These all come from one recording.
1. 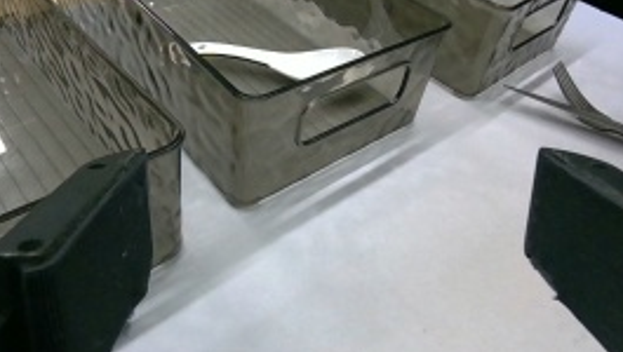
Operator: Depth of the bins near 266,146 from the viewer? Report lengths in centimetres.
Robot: 25.2 cm
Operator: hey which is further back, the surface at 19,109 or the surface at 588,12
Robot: the surface at 588,12
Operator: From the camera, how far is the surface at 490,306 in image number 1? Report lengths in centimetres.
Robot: 25.8 cm
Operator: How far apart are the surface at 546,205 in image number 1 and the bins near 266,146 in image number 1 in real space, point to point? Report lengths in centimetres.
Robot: 17.3 cm
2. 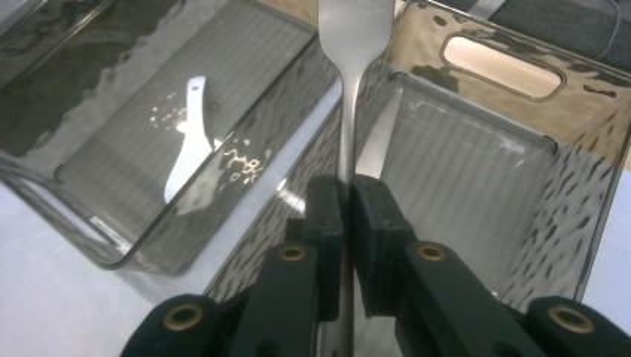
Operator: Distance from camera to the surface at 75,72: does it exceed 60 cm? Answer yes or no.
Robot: no
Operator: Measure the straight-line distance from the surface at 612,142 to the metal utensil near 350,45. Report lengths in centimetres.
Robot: 18.3 cm
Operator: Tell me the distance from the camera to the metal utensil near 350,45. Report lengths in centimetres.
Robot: 11.7 cm
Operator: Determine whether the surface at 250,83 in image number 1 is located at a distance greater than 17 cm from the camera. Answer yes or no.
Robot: yes
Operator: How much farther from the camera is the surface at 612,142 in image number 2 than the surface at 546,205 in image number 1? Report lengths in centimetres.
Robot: 9.9 cm
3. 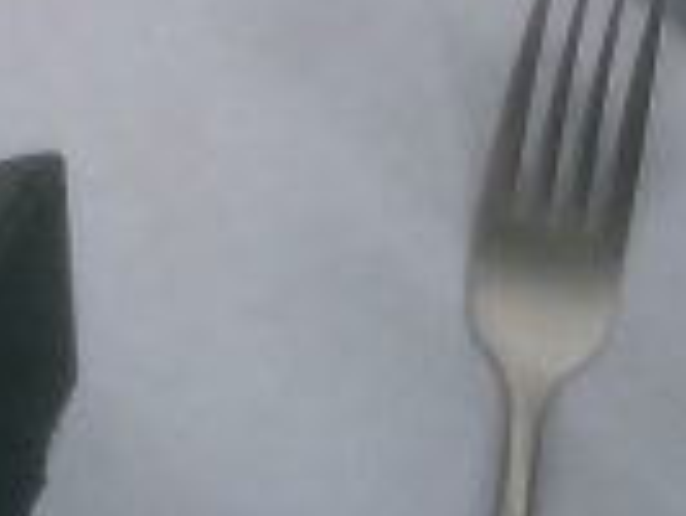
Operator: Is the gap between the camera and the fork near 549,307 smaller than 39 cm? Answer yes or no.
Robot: yes
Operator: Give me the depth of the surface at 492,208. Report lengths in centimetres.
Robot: 18.2 cm
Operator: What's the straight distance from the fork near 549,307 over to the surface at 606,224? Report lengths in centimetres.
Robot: 1.6 cm
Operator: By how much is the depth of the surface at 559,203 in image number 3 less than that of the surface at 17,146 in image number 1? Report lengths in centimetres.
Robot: 10.1 cm
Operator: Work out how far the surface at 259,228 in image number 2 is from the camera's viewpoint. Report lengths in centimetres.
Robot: 17.7 cm
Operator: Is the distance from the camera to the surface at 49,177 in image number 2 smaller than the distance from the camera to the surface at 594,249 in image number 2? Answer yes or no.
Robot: no
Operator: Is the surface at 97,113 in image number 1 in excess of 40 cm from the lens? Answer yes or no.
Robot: no
